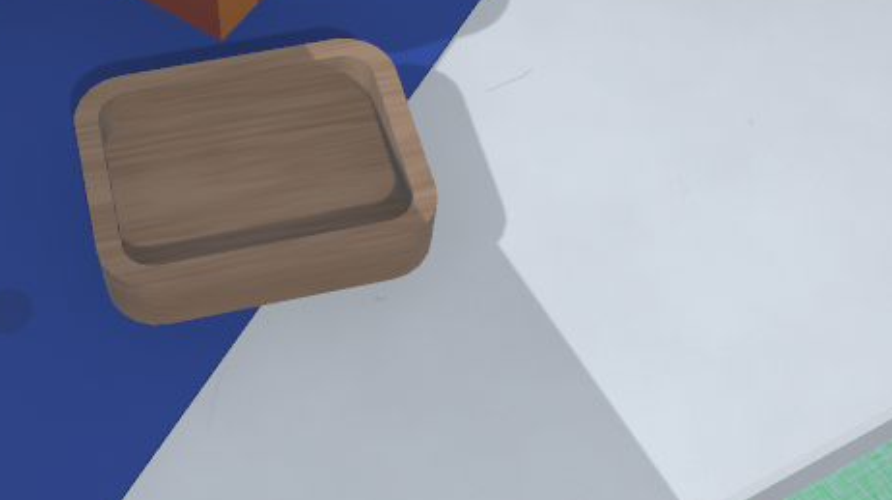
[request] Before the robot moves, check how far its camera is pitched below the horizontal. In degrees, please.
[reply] 57 deg
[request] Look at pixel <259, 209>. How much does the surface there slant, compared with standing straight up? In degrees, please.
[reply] 90 deg
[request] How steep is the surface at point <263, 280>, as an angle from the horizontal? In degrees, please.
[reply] 90 deg
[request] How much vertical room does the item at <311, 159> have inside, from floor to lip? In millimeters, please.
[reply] 11 mm
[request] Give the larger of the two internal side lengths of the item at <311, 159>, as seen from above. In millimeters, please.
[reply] 65 mm
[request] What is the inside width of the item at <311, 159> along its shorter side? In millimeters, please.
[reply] 48 mm
